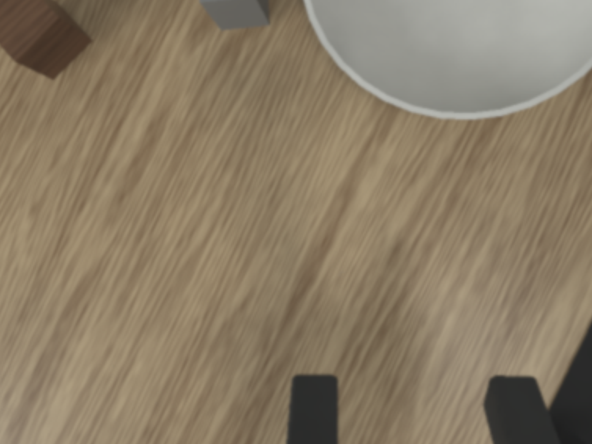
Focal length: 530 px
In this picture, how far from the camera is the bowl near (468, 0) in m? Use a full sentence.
The bowl near (468, 0) is at a depth of 0.277 meters.
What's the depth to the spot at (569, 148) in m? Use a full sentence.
Seen from the camera, the spot at (569, 148) lies at a depth of 0.270 meters.
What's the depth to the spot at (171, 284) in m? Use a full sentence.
The spot at (171, 284) is at a depth of 0.303 meters.
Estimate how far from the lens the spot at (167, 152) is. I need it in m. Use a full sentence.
The distance from the camera to the spot at (167, 152) is 0.306 meters.
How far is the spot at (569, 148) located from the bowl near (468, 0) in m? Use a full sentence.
The distance of the spot at (569, 148) from the bowl near (468, 0) is about 0.095 meters.
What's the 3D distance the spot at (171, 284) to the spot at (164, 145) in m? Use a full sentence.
The spot at (171, 284) and the spot at (164, 145) are 0.080 meters apart.
